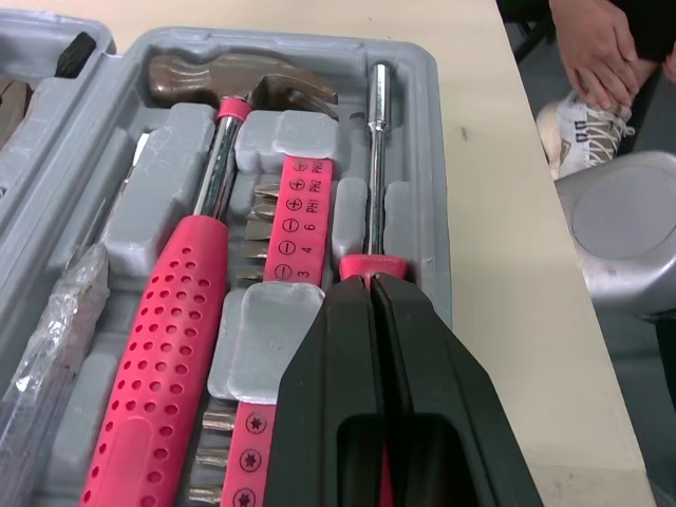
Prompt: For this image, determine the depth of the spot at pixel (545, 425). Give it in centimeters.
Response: Roughly 11.1 centimeters.

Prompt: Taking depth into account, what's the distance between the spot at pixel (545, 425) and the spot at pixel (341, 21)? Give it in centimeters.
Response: Roughly 19.8 centimeters.

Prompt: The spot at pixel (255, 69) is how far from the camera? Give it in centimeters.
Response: Roughly 15.5 centimeters.

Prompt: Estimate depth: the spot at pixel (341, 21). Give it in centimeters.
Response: Roughly 20.7 centimeters.

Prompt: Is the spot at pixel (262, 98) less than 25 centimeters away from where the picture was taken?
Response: Yes.

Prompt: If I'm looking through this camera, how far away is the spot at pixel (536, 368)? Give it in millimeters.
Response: Roughly 119 millimeters.

